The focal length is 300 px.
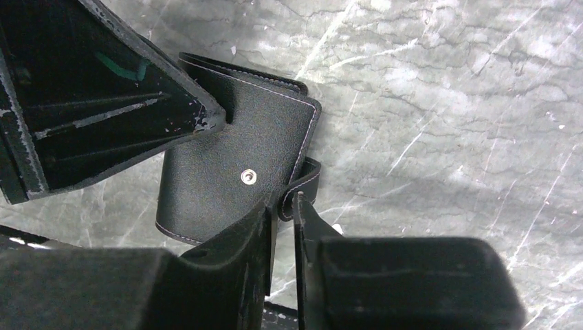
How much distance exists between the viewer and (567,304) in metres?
0.201

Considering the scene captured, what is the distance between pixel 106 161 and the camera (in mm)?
113

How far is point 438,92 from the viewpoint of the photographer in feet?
0.535

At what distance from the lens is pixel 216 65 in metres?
0.155

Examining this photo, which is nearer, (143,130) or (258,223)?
(258,223)

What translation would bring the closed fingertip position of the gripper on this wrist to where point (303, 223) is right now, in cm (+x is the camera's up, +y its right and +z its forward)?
(-0.1, 0.8, -5.0)

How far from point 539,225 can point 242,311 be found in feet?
0.666

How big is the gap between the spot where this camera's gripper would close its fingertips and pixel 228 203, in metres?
0.041

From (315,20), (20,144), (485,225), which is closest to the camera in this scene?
(20,144)

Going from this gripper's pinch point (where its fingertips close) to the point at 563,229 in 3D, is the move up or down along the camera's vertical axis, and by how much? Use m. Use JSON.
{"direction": "down", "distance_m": 0.023}

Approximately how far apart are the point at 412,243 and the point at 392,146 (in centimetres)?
14.8

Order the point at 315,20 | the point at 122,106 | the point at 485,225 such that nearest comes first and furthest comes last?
the point at 122,106 < the point at 315,20 < the point at 485,225

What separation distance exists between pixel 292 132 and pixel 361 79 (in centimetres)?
4.9

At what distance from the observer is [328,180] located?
0.184 metres

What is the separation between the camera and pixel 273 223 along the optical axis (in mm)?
129

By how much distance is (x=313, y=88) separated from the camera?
0.548 ft

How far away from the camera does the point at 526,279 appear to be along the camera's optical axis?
0.197 meters

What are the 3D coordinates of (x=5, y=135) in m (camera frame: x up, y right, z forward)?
(0.008, -0.079, 0.081)

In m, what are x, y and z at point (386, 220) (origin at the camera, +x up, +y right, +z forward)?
(-0.036, 0.057, 0.191)

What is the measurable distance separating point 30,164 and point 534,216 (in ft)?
0.811

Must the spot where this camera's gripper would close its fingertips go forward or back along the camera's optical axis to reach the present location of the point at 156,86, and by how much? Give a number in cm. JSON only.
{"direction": "back", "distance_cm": 3.3}

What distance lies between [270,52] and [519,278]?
216mm

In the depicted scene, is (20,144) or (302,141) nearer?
(20,144)

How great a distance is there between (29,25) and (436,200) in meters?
0.199

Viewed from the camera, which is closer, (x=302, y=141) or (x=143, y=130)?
(x=143, y=130)

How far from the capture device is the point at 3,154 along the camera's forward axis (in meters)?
0.083

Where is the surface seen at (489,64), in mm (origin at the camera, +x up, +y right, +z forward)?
(52, 102, 156)
